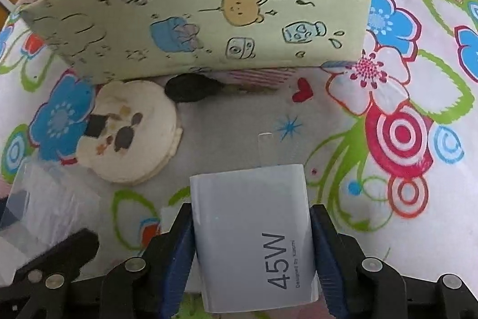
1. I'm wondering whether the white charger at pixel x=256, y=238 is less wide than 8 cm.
Yes.
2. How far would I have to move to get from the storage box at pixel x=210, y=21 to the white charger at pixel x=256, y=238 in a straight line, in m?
~0.104 m.
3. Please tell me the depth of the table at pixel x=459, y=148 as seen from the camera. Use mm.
~154 mm.
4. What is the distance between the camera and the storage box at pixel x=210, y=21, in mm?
~130 mm.
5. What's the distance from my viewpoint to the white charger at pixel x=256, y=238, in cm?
~9.8 cm.
